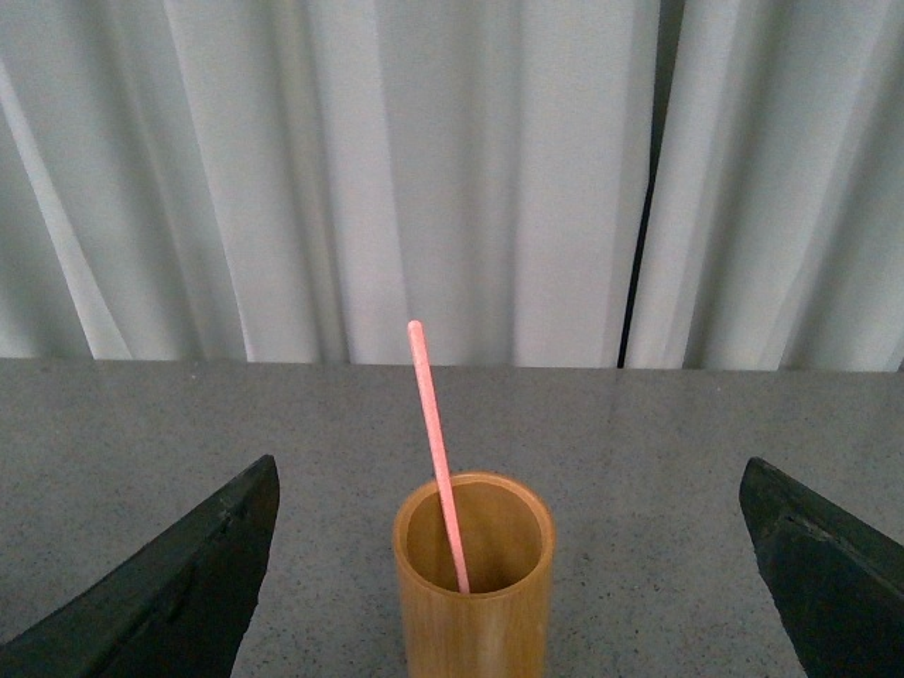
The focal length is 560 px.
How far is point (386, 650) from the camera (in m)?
0.364
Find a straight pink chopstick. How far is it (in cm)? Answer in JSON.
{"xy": [415, 331], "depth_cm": 30.1}
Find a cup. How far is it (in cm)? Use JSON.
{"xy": [488, 632], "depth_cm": 26.1}
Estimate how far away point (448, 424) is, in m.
0.569
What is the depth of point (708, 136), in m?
0.512
